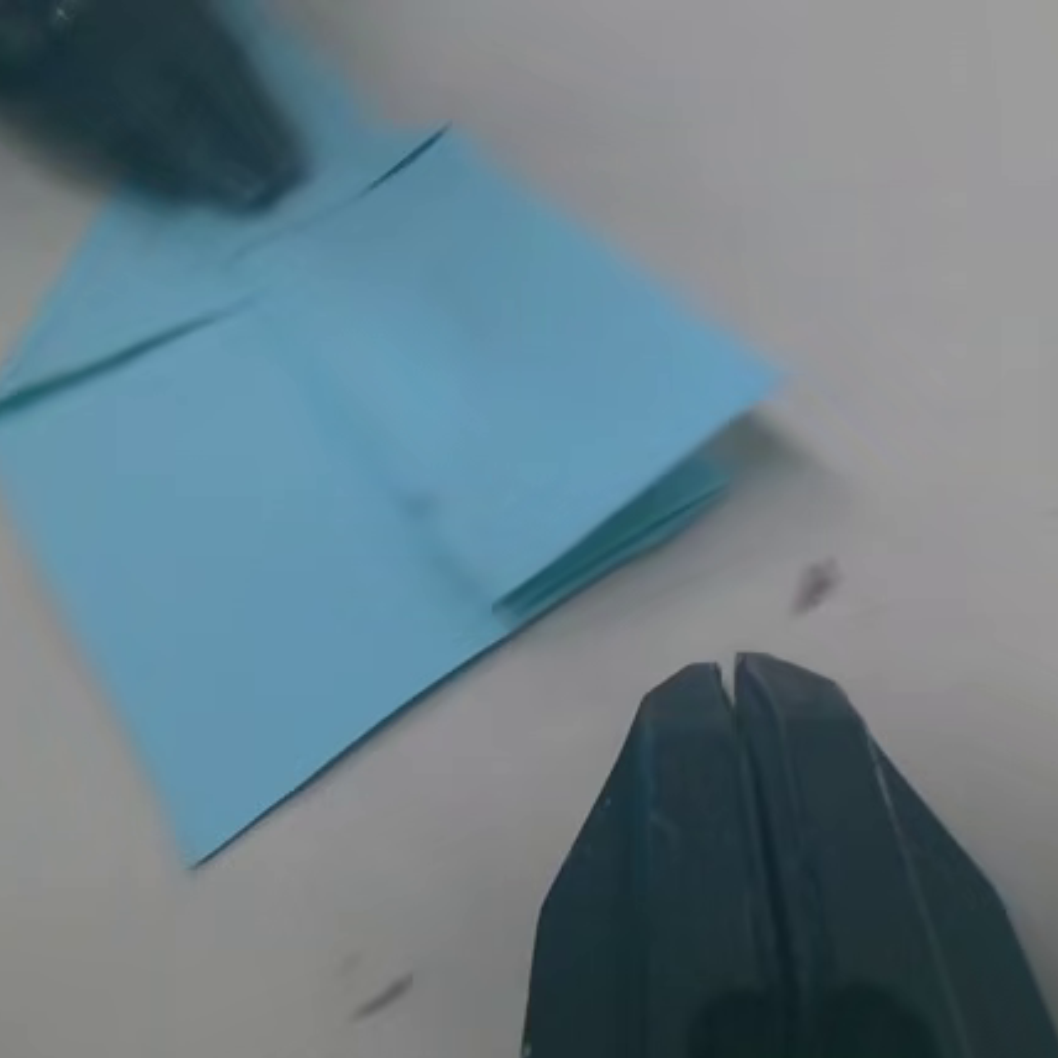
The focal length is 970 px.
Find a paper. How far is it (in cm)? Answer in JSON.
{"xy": [307, 446], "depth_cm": 13.2}
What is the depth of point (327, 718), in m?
0.113
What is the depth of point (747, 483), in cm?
12.6
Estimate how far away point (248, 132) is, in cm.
14.3
